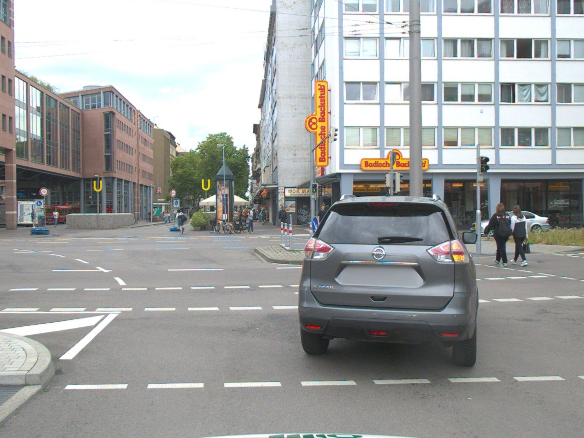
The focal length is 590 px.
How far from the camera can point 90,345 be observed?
6.84 metres

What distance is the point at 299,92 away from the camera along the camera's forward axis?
52.8 metres

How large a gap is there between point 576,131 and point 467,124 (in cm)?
773

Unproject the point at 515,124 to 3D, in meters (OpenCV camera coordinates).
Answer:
(14.97, -6.02, 39.60)

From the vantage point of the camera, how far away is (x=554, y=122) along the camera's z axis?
3974cm

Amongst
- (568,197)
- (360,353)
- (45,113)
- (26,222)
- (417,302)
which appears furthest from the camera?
(45,113)

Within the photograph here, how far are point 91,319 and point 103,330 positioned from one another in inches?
35.8

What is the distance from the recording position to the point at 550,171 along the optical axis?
131 ft

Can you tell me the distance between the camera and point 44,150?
251 ft

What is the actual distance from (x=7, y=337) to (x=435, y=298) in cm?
466

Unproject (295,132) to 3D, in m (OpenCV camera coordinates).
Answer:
(0.29, -7.40, 52.81)

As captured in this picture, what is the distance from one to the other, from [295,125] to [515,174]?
20.2m

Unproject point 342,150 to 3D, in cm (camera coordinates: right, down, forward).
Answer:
(332, -431, 3868)

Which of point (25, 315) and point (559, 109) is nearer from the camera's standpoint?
point (25, 315)

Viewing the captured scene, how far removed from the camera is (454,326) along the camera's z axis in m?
5.25

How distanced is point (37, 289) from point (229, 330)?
5844 millimetres

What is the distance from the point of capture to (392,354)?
20.7ft

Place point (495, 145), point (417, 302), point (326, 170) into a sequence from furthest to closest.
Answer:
point (326, 170)
point (495, 145)
point (417, 302)

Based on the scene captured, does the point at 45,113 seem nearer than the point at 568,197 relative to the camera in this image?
No

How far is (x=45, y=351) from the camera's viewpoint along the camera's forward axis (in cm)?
595

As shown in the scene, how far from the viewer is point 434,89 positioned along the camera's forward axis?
3925 centimetres

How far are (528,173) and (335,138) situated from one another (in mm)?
13385

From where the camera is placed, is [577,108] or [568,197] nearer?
[577,108]
